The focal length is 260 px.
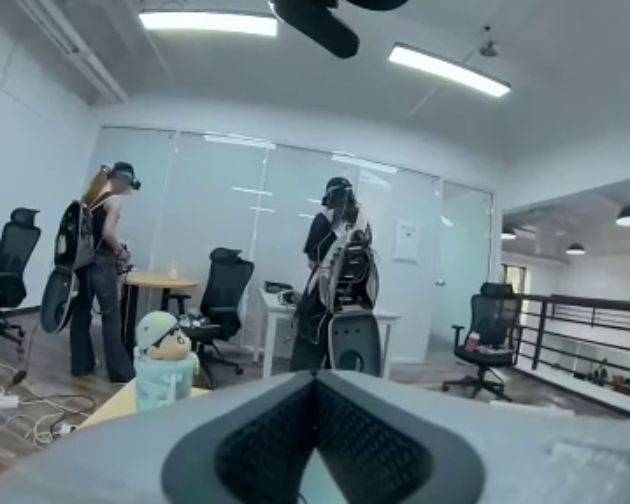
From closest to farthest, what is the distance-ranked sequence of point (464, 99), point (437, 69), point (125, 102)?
point (437, 69), point (125, 102), point (464, 99)

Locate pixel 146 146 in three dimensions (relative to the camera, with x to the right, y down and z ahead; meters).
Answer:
(-1.799, -1.113, 2.400)

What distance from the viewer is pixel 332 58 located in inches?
100.58

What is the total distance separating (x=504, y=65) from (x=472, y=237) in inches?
78.25

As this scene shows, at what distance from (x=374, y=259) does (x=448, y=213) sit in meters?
2.065

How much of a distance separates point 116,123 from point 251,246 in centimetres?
211.4

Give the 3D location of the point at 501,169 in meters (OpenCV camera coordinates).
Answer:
(2.511, -1.076, 3.068)

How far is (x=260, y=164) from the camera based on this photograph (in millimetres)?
2596

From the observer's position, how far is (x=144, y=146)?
7.862ft

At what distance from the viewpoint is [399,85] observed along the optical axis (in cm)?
283.8

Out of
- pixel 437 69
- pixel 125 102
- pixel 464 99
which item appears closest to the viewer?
pixel 437 69

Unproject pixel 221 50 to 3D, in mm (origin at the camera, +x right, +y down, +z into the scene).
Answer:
(-1065, -2331, 2476)

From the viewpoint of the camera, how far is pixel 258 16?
1448 mm

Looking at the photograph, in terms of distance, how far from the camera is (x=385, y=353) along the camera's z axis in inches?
73.38

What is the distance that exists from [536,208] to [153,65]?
4.825 m

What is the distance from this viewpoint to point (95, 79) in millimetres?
1855

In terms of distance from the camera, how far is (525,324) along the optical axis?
2686mm

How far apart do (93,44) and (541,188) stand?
5.184 metres

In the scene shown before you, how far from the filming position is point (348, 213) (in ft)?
4.723

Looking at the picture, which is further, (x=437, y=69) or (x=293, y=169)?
(x=293, y=169)

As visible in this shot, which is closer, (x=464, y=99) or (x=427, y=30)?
(x=427, y=30)

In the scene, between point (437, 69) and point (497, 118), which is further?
point (497, 118)

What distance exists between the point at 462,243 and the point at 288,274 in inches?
81.86
